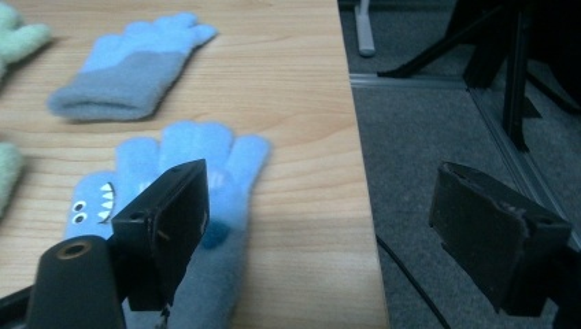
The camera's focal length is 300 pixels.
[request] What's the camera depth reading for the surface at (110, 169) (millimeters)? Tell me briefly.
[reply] Estimated at 153 millimeters.
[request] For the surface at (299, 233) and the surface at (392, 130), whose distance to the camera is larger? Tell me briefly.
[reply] I think the surface at (392, 130).
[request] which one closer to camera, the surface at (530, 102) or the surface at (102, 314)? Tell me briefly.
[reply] Closer: the surface at (102, 314)
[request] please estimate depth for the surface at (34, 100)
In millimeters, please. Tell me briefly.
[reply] 191 millimeters or so.
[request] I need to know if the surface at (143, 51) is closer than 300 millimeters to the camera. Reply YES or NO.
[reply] YES
